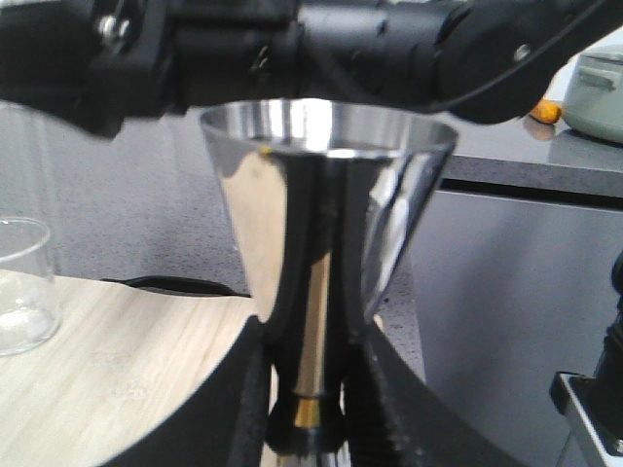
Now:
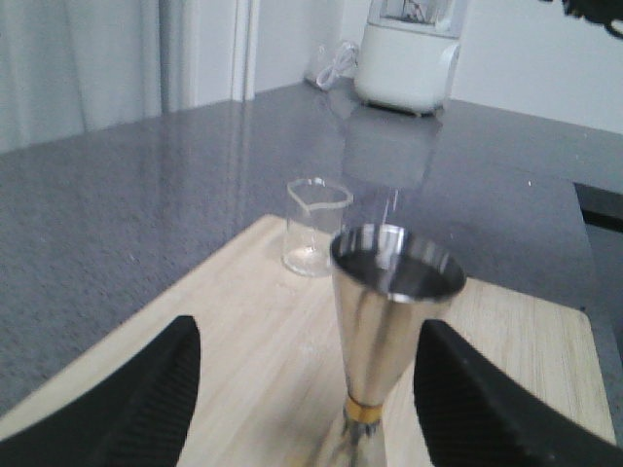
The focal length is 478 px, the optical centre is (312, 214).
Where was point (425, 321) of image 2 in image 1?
on the gripper
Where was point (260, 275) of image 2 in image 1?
out of view
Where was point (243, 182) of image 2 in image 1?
out of view
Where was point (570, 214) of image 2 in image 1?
hidden
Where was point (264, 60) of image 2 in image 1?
hidden
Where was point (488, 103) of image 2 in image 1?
hidden
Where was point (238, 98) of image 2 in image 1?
hidden
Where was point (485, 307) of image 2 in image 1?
hidden
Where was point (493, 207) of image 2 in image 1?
hidden
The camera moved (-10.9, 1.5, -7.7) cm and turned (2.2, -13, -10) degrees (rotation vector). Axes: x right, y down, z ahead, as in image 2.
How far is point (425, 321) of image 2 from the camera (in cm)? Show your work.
Match in image 1: it moves with the camera, so can't triangulate
Depth ≈ 11.2 cm
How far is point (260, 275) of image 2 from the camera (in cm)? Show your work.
Match in image 1: out of view, so can't triangulate
Depth ≈ 35.5 cm
